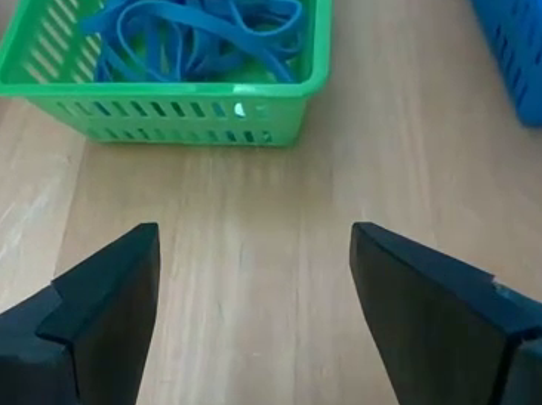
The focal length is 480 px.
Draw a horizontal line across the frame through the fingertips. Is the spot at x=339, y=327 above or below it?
below
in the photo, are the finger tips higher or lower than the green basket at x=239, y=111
lower
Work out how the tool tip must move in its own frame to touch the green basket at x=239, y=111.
left by 1 millimeter, up by 19 millimeters and forward by 60 millimeters
